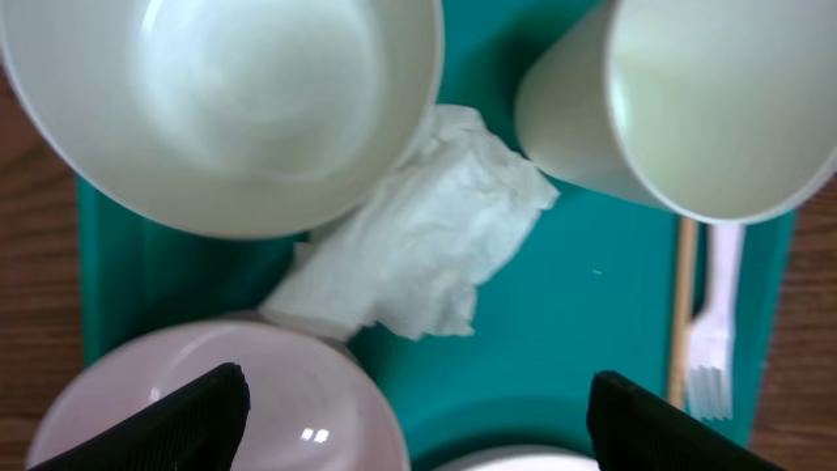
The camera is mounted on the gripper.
In the camera image, with column numbers increasing rightward, does the cup have a larger or smaller column number than the gripper?
larger

In a selfie-style mirrored version of this photo, is the cup on the left side?
yes

